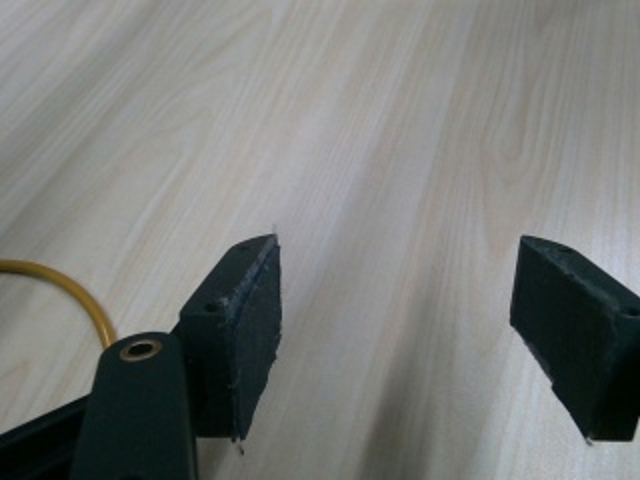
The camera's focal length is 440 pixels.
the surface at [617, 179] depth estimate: 18.4 centimeters
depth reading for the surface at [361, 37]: 26.0 centimeters
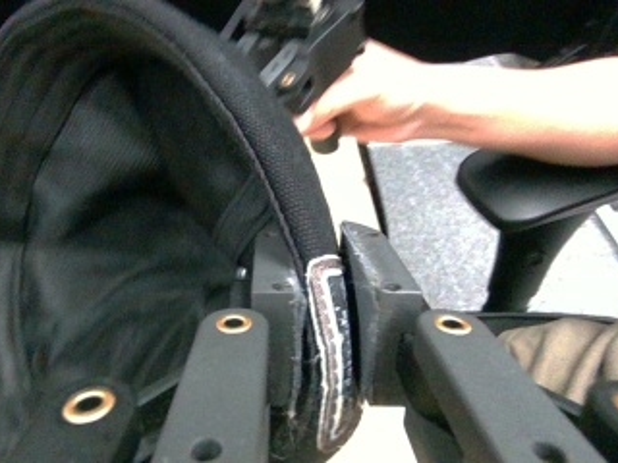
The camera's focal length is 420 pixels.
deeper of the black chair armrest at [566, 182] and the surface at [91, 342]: the black chair armrest at [566, 182]
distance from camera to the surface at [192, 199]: 19.5 centimeters
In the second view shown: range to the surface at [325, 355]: 8.3 centimeters
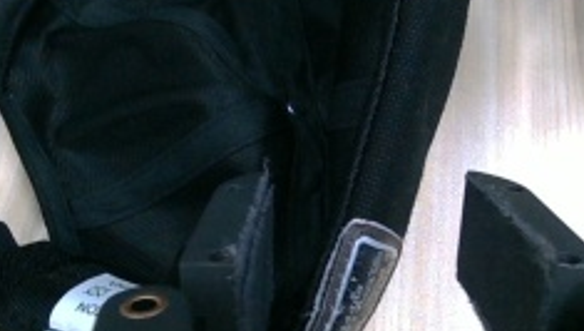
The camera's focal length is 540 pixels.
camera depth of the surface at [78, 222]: 19.1 centimeters
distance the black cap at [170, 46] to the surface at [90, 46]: 3.4 centimeters
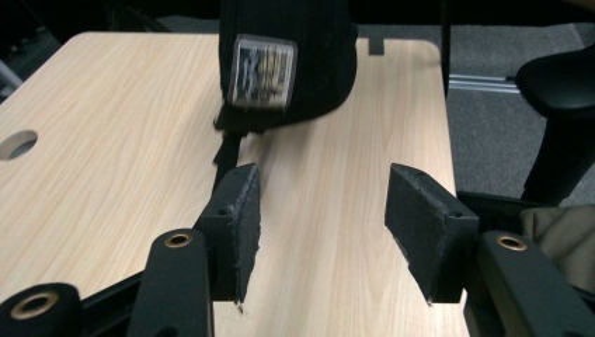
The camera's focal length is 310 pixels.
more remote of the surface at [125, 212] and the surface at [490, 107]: the surface at [490, 107]
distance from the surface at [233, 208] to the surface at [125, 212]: 28.5 centimeters
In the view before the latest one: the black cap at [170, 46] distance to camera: 20.6 centimeters
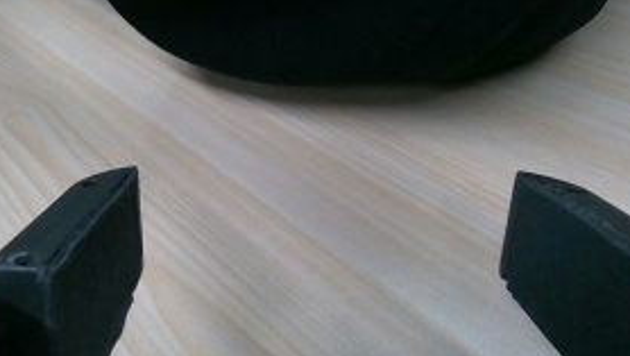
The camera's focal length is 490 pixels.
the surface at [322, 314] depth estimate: 13.3 centimeters
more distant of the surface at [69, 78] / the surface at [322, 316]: the surface at [69, 78]
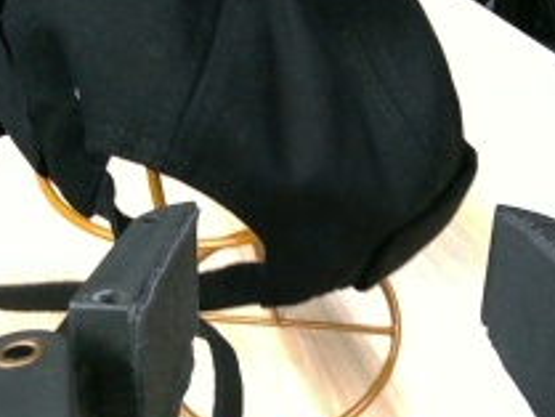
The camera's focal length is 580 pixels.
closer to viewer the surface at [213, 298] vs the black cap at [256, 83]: the black cap at [256, 83]
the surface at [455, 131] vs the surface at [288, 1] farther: the surface at [455, 131]
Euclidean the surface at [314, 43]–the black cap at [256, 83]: 2.5 centimeters
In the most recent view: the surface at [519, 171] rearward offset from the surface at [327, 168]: 25.7 centimeters
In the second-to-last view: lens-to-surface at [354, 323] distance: 13.1 centimeters
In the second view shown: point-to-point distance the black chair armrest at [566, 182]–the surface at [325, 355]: 39.3 centimeters
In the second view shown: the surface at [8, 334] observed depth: 19.5 centimeters
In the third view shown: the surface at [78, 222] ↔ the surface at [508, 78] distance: 16.8 centimeters
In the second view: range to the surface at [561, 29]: 135.9 centimeters
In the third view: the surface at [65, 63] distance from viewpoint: 21.4 centimeters
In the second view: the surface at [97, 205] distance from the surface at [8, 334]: 7.8 centimeters
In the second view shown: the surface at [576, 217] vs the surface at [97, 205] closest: the surface at [97, 205]
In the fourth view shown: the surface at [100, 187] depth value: 33.1 centimeters
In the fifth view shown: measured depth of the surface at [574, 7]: 15.6 centimeters
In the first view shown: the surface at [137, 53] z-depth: 28.2 centimeters
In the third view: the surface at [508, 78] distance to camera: 20.7 centimeters
